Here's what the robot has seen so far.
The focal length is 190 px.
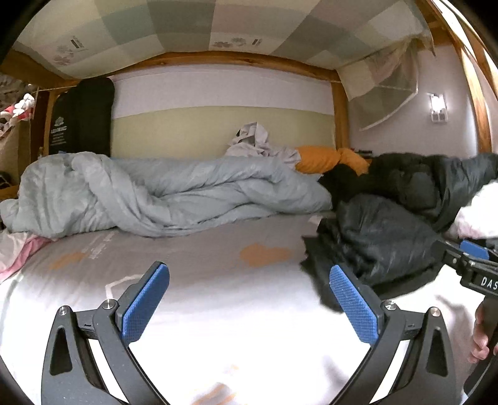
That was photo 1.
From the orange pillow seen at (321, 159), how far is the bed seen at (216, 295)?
91.5 centimeters
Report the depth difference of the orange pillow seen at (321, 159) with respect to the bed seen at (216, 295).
66.2 centimeters
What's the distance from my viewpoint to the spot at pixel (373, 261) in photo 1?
22.3 centimeters
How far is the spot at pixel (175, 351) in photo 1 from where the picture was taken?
19.2 centimeters
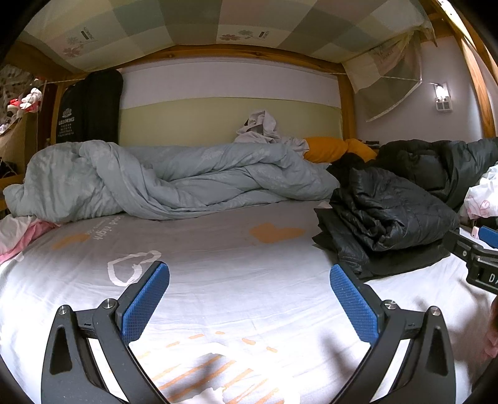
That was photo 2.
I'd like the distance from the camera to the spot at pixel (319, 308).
20.4 centimeters
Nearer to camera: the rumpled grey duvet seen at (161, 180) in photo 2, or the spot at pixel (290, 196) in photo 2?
the rumpled grey duvet seen at (161, 180) in photo 2
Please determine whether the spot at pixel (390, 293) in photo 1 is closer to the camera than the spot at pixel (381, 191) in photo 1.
yes
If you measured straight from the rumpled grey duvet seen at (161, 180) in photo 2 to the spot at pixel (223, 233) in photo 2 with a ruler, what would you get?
30.5 centimeters
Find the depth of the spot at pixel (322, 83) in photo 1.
109.1 centimeters
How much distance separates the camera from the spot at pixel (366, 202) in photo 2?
25.5 centimeters
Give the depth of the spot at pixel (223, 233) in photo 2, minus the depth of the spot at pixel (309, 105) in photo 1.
-64.4 centimeters
